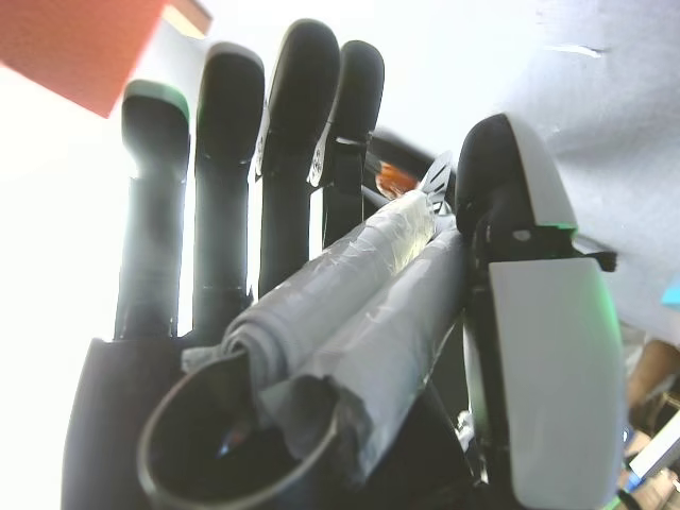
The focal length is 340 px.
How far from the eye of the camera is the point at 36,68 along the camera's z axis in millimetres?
103

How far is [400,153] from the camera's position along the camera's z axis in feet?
1.007
